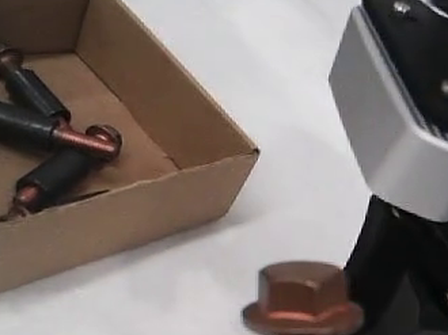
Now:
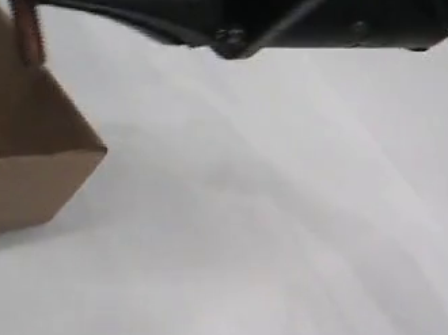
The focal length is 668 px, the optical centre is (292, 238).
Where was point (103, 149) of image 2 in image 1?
[257, 151]
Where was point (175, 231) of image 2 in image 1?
[334, 211]
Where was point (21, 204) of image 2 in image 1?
[197, 204]
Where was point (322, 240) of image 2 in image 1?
out of view
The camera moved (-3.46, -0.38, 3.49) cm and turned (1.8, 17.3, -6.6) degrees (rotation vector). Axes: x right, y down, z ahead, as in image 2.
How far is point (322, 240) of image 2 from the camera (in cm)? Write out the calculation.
In image 1: out of view, so can't triangulate
Estimated depth ≈ 52.1 cm
